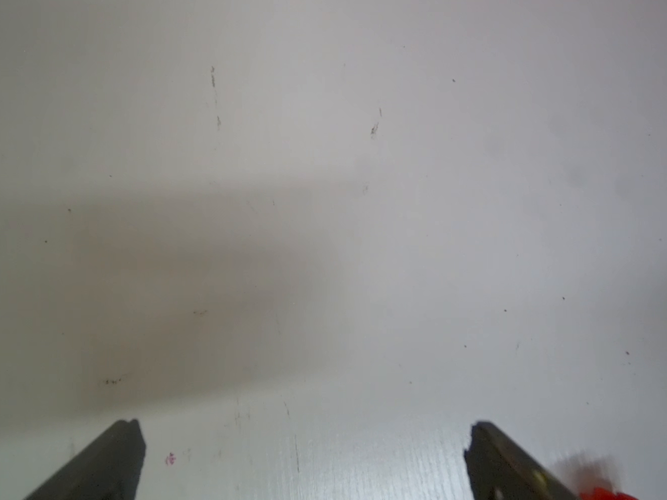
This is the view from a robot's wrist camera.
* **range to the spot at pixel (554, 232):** 231 mm.
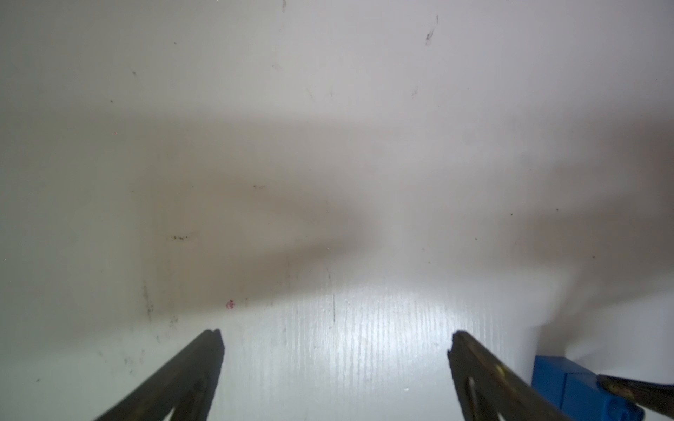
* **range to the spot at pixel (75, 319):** 111 mm.
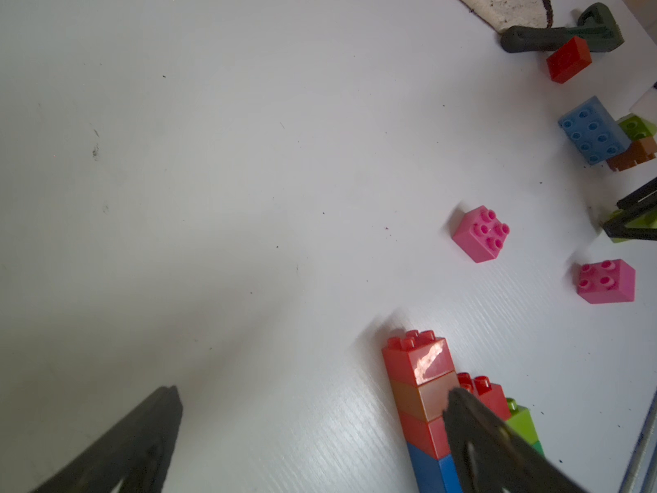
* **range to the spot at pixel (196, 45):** 207 mm.
